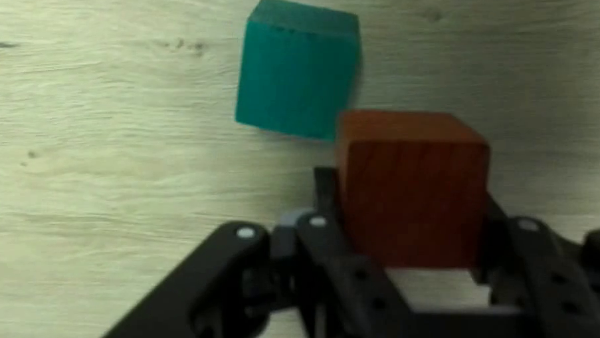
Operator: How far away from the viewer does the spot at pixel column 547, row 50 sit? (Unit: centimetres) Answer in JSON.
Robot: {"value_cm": 25.8}
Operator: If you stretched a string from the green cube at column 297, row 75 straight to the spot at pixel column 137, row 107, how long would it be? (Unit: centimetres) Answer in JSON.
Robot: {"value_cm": 12.1}
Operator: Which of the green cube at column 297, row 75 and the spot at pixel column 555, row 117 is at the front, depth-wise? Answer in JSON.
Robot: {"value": "green cube at column 297, row 75"}
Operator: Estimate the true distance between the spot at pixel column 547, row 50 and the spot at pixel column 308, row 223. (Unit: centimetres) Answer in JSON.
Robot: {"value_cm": 20.0}
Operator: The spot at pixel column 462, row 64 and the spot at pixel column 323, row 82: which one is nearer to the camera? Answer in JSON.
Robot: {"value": "spot at pixel column 323, row 82"}
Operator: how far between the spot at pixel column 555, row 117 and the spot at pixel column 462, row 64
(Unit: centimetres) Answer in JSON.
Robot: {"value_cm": 6.4}
